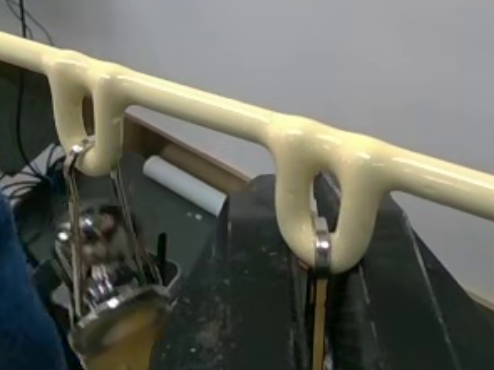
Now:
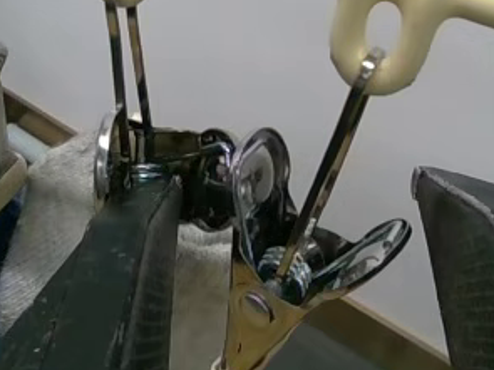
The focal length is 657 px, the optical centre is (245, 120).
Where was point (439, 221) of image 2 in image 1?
on the gripper
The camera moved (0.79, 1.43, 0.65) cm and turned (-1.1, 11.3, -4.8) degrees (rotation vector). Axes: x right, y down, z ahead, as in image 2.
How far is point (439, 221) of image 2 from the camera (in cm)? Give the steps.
Same point in image 1: it moves with the camera, so can't triangulate
Estimated depth ~ 9.6 cm
